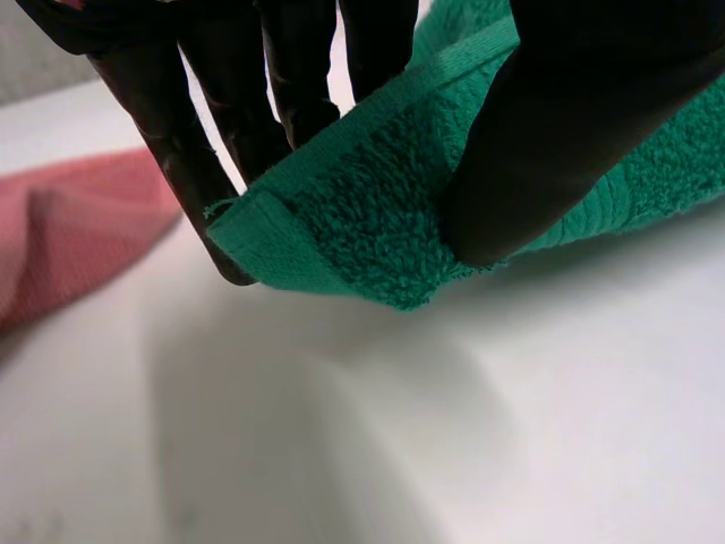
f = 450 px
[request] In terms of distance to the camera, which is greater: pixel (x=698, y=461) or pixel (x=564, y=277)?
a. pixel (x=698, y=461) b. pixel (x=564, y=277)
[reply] b
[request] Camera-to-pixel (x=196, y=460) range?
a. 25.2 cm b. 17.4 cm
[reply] b
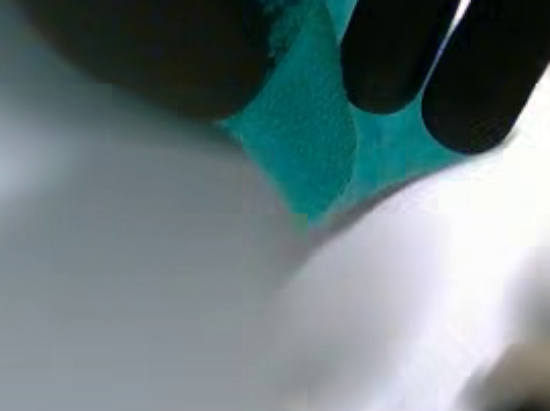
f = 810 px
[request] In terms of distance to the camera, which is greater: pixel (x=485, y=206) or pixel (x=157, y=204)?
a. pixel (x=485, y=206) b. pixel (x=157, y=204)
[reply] a
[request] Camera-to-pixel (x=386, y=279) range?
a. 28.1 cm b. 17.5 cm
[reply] a
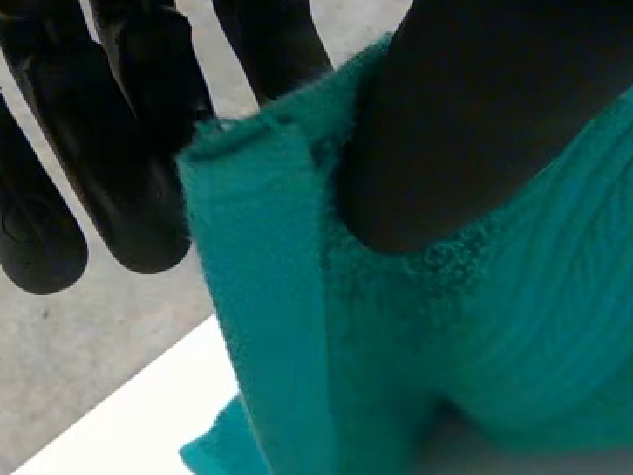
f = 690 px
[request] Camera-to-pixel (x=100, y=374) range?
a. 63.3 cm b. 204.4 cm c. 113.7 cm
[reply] a
